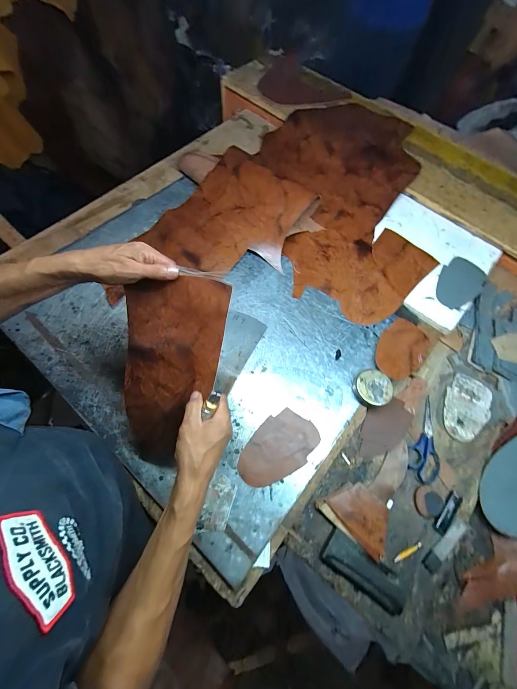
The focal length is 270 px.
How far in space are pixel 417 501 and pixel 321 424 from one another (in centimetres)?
22.9

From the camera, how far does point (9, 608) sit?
16.0 centimetres

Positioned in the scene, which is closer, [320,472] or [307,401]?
[320,472]

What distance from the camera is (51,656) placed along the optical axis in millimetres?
162

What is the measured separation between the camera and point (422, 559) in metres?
0.476

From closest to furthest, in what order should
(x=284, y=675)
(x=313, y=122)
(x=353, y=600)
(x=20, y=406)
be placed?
(x=20, y=406) < (x=353, y=600) < (x=313, y=122) < (x=284, y=675)

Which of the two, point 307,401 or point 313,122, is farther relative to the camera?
point 313,122

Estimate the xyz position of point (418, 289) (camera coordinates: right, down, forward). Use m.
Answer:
(0.396, -0.136, 0.661)

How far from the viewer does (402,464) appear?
528mm

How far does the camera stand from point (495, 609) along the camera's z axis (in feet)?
1.556

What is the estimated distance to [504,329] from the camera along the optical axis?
2.174 ft

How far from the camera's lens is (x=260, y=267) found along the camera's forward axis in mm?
672

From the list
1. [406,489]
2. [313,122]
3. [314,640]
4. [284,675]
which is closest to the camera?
[406,489]

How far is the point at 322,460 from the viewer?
19.70 inches

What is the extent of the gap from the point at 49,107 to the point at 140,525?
5.138 ft

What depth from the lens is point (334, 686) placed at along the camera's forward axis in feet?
3.600

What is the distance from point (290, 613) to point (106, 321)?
1299 mm

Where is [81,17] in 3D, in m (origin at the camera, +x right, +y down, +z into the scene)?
(-0.634, -1.169, 0.954)

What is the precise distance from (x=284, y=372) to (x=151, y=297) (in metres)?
0.307

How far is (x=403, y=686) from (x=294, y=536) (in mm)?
1276

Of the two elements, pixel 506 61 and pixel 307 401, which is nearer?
pixel 307 401

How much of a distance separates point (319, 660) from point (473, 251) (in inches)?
67.13

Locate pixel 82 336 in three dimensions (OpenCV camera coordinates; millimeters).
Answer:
(-373, -16, 564)
